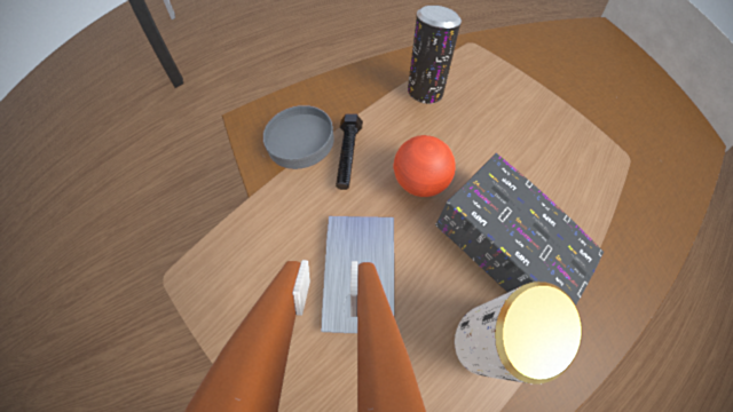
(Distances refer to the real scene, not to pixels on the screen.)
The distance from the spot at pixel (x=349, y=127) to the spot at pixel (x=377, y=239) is 5.7 inches.
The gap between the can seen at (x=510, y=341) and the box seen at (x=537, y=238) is 0.6 inches.
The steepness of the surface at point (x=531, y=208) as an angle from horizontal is 0°.
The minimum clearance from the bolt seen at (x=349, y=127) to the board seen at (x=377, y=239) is 1.3 inches.
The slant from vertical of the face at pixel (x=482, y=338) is 0°.
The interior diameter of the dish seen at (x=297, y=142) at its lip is 3.4 inches.
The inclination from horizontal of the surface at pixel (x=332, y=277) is 0°.
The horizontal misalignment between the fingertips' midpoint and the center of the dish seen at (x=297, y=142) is 9.0 inches.
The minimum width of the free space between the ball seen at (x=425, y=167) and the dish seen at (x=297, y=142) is 3.3 inches.
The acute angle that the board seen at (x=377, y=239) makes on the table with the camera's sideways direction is 89°.
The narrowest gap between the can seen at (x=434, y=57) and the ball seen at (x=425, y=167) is 3.7 inches.
